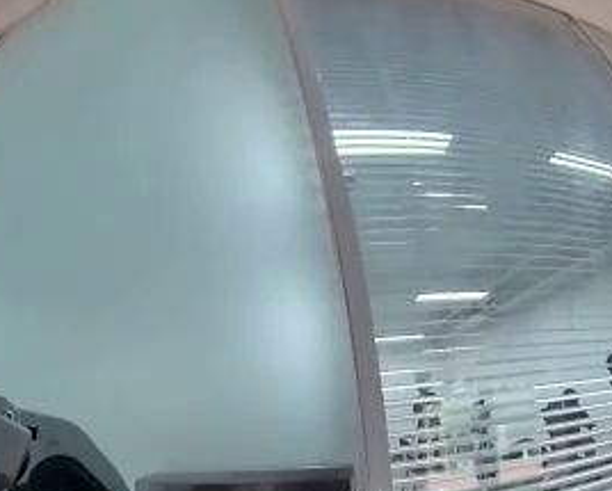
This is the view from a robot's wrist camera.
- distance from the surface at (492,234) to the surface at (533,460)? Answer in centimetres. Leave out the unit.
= 38.3
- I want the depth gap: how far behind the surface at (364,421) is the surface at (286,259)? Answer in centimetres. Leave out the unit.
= 12.9
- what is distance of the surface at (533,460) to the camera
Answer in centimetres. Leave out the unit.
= 42.5
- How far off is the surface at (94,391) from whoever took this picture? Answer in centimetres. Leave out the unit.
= 41.1
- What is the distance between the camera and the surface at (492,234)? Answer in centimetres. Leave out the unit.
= 60.8
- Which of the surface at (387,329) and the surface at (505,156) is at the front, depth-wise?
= surface at (387,329)
